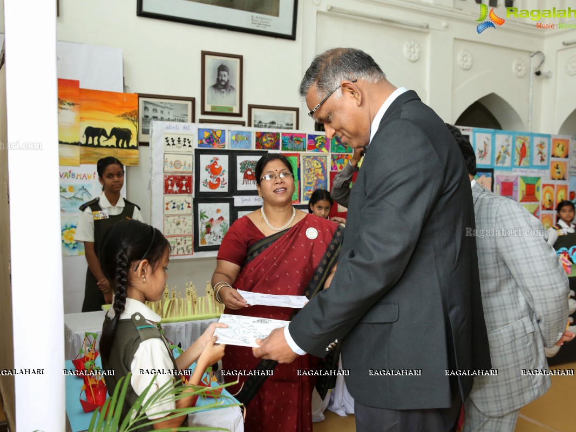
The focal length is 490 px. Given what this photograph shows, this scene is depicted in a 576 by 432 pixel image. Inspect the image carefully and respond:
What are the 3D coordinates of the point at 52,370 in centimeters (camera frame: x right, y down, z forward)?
(-50, 32, 102)

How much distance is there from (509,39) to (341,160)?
11.9 ft

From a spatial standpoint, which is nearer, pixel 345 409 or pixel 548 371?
pixel 548 371

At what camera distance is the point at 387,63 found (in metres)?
6.19

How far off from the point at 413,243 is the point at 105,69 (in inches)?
157

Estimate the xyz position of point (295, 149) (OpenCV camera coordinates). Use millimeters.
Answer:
(81, -715, 5303)

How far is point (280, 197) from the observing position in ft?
8.98

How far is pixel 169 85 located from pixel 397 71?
2967 millimetres

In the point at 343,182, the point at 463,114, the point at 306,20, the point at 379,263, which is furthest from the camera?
the point at 463,114

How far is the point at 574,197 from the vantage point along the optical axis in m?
7.71

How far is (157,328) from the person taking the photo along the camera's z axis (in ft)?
5.30

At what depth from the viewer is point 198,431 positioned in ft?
5.09

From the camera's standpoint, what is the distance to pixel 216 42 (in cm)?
511

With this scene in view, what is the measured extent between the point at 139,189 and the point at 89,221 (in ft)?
2.98

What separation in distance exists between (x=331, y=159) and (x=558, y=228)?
2.92m

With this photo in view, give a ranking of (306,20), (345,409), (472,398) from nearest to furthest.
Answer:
1. (472,398)
2. (345,409)
3. (306,20)

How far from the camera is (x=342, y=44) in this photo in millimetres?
5882

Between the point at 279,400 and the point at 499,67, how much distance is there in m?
6.36

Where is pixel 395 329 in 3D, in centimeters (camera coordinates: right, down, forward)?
(30, 32, 138)

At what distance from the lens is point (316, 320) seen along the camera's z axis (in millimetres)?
1429

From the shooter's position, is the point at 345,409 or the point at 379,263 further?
the point at 345,409

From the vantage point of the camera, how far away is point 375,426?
1444 millimetres

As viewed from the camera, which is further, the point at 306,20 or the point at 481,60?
the point at 481,60
